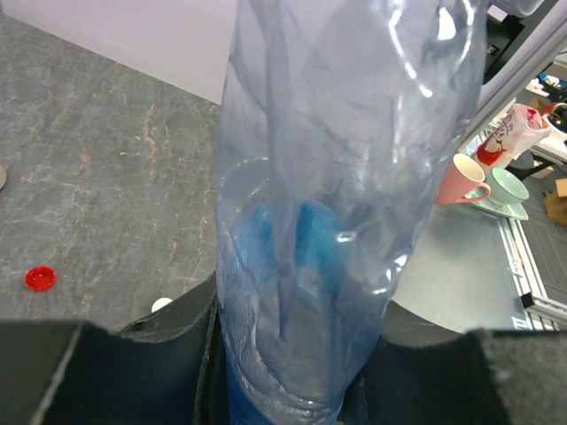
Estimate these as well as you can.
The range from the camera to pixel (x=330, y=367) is 7.5 cm.
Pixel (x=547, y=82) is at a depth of 109.9 cm.
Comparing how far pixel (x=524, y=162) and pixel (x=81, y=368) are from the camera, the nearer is pixel (x=81, y=368).
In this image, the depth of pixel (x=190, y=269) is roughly 50.4 cm.
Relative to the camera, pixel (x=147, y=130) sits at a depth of 63.2 cm.
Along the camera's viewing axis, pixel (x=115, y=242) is 48.7 cm out.
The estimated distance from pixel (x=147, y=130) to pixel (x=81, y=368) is 66.5 cm.
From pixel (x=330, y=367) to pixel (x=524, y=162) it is 186.8 cm.
